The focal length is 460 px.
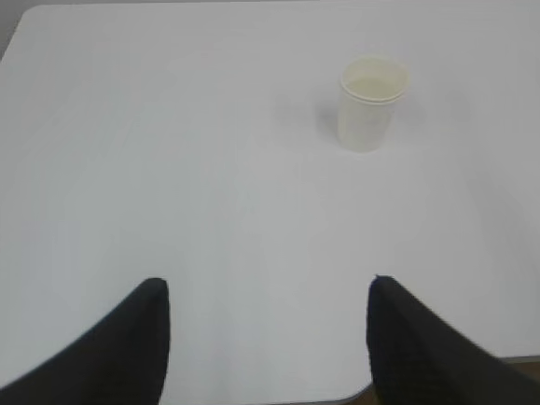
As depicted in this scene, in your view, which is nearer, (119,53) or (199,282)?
(199,282)

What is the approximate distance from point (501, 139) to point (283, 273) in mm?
316

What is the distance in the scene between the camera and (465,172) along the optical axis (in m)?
0.515

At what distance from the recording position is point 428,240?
459 millimetres

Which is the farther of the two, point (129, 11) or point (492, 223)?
point (129, 11)

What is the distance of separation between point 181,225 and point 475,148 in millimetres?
345

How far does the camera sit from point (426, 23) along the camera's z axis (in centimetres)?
69.2

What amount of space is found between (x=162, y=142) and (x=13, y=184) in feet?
0.537

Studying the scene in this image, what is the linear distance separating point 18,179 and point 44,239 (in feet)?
0.300

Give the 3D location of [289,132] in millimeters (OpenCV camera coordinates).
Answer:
(24, -84, 549)

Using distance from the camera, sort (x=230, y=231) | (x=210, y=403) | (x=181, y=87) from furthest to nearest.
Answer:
1. (x=181, y=87)
2. (x=230, y=231)
3. (x=210, y=403)

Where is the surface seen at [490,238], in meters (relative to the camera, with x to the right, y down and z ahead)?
(0.217, 0.035, 0.462)

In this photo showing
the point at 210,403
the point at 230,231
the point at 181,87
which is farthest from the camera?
the point at 181,87

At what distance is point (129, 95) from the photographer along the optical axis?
584mm

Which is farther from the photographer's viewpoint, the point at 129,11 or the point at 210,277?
the point at 129,11

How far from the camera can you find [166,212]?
472mm

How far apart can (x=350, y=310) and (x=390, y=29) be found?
45.7cm

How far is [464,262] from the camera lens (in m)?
0.444

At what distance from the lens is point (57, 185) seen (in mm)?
491

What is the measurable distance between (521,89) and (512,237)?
0.803 ft

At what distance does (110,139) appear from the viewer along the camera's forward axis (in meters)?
0.535

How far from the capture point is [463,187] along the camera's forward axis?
0.501 m

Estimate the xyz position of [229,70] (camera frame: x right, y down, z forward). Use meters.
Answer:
(-0.055, -0.180, 0.619)
